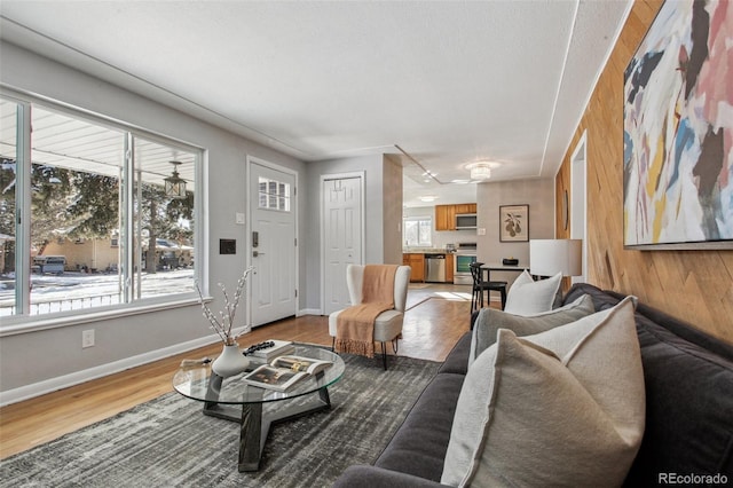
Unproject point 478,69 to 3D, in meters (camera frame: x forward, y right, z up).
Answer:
(2.61, 0.85, 1.33)

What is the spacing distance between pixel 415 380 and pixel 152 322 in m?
2.44

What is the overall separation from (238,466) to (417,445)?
1.05 m

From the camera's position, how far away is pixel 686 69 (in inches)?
45.9

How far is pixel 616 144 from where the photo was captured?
2.07m

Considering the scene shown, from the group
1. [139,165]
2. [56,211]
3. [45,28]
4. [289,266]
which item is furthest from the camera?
[289,266]

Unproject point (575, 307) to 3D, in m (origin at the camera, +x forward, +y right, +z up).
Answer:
(1.31, 0.80, -0.24)

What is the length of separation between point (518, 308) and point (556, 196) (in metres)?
5.28

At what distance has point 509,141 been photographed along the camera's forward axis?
435cm

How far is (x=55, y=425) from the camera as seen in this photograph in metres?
2.02

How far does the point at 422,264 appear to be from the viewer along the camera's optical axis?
1001 cm

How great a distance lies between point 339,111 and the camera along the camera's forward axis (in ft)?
11.3

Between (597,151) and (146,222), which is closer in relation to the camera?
(597,151)

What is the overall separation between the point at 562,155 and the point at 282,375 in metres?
4.93

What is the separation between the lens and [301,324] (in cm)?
468

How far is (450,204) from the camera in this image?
33.5 feet

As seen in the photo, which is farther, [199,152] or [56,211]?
[199,152]

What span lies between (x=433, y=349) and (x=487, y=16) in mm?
2847

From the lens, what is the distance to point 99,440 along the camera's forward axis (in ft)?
6.06

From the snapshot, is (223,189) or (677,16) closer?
(677,16)

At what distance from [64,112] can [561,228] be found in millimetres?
6155

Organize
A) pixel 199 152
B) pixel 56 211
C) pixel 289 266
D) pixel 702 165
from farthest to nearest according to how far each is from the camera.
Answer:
pixel 289 266
pixel 199 152
pixel 56 211
pixel 702 165

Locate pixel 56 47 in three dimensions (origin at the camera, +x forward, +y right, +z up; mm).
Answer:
(2328, -2110, 1338)
